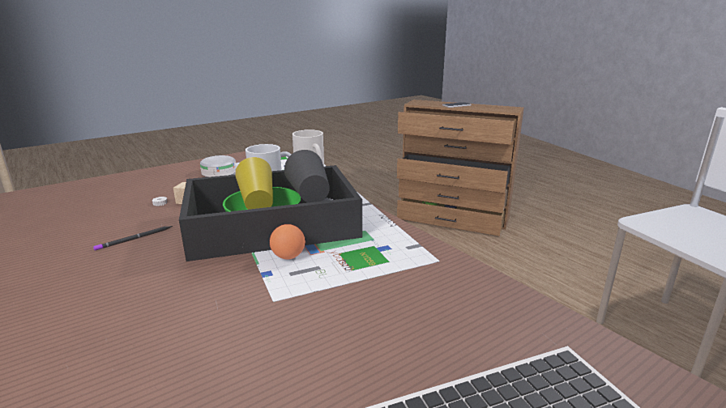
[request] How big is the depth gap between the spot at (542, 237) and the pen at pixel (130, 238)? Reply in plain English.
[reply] It's 177.0 cm farther away.
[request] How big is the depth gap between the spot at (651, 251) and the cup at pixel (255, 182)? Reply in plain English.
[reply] It's 162.0 cm farther away.
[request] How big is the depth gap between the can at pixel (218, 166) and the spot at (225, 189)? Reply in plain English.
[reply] It's 19.5 cm farther away.
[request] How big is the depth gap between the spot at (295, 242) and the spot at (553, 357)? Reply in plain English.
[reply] It's 21.1 cm farther away.
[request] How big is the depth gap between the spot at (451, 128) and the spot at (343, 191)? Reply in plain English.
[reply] It's 151.2 cm farther away.
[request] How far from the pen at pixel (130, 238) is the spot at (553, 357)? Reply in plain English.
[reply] It comes to 70.2 cm.
